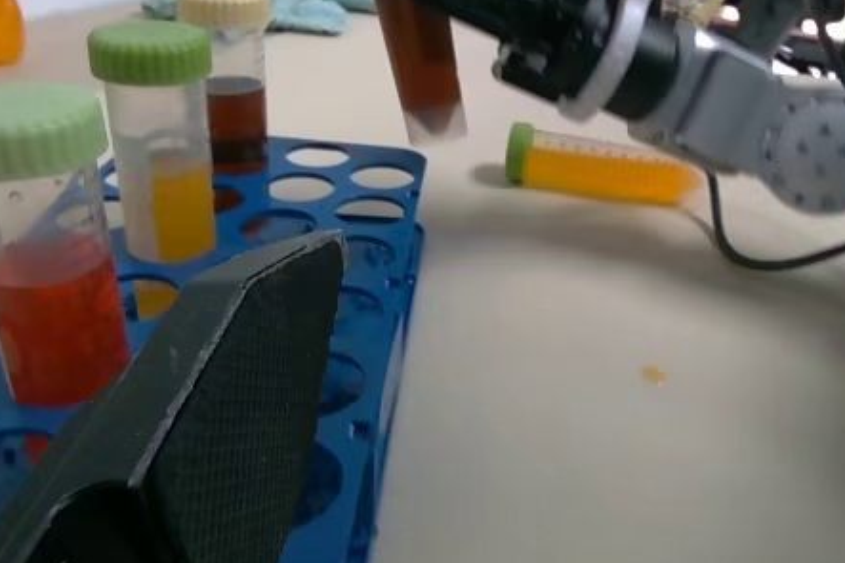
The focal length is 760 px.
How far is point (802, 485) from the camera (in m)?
0.23
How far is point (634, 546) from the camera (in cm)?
20.7
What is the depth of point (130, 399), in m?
0.06
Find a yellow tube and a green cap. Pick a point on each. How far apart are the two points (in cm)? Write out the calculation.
Yellow tube: at (605, 170), depth ≈ 41.8 cm
Green cap: at (16, 130), depth ≈ 15.3 cm
Difference across the image ≈ 14.6 cm
Depth difference = 41.8 − 15.3 = 26.5 cm
Total distance = √(difference across the image² + depth difference²) = √(14.6² + 26.5²) = 30.3 cm
